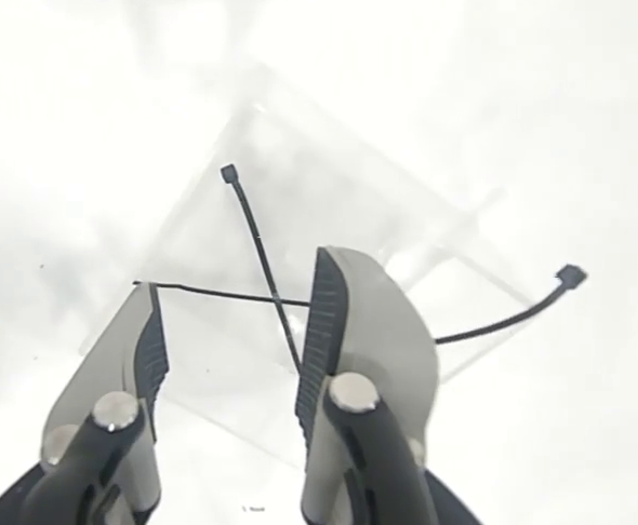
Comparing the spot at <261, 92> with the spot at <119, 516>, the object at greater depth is the spot at <261, 92>.
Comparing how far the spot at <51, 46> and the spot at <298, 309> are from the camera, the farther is the spot at <298, 309>.
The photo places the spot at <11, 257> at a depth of 16.3 centimeters.
